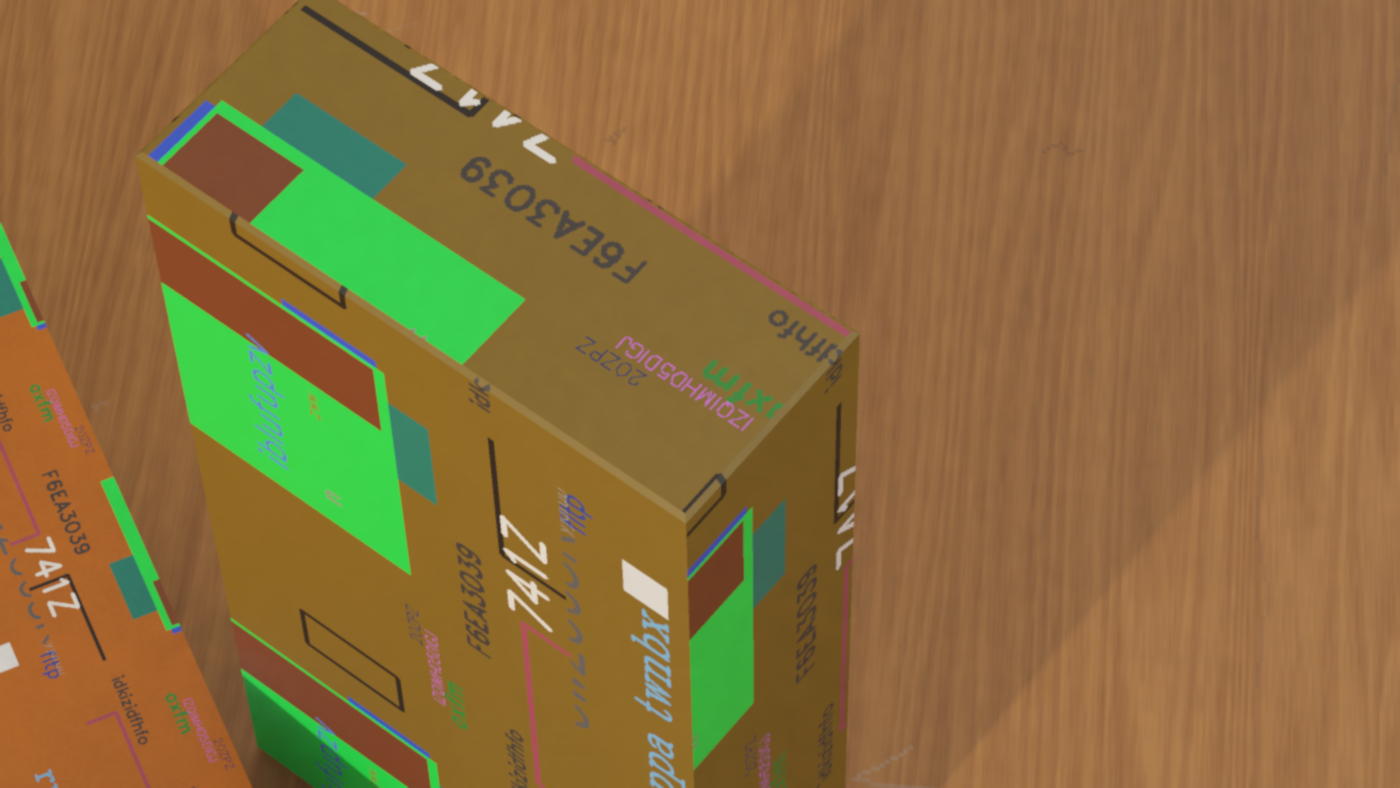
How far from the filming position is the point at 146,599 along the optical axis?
0.743 m

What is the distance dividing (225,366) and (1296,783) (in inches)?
8.49

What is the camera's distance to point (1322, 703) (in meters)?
0.762

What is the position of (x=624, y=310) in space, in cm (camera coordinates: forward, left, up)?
(59.7, 1.0, 1.1)

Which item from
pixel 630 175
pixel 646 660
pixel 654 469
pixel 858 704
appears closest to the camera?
pixel 654 469

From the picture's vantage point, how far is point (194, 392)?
661mm

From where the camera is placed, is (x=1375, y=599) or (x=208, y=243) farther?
(x=1375, y=599)

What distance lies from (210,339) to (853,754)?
16.7cm

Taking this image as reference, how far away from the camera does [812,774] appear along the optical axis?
68.8 cm

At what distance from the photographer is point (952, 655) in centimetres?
76.8

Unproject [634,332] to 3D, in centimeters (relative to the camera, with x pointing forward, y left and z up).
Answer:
(59.5, 0.9, 0.8)

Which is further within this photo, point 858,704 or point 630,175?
point 630,175

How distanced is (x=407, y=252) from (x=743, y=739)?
9.7 cm

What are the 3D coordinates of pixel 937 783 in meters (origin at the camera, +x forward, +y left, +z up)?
(0.755, -0.041, -0.067)

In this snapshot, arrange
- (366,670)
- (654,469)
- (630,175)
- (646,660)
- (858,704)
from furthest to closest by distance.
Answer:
(630,175) → (858,704) → (366,670) → (646,660) → (654,469)

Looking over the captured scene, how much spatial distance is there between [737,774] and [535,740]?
34mm

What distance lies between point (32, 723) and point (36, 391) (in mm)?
66

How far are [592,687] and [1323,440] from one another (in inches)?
7.92

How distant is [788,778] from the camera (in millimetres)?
678

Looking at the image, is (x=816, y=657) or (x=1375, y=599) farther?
(x=1375, y=599)

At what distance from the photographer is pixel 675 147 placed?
0.829m

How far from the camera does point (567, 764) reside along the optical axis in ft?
2.194

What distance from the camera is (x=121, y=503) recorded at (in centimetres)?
75.3
